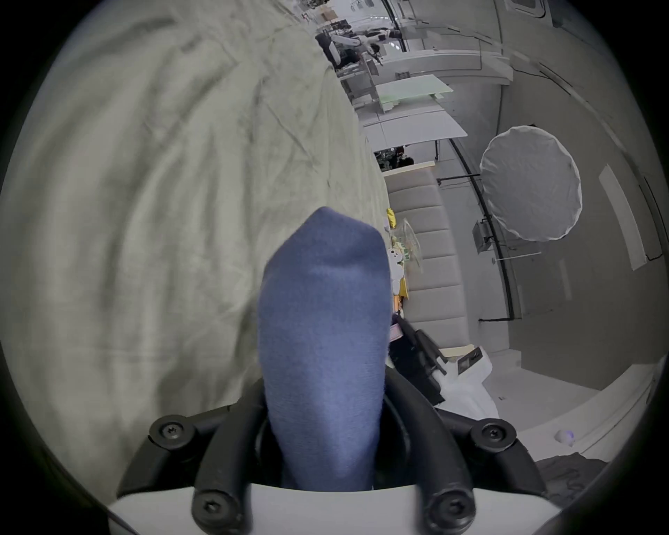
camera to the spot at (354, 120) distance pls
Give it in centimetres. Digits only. 66.3
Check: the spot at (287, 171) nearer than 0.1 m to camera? No
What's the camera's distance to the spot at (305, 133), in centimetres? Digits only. 23.4
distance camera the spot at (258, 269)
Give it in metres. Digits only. 0.136
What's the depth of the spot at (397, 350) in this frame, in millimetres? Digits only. 220
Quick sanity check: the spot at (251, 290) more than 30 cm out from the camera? No
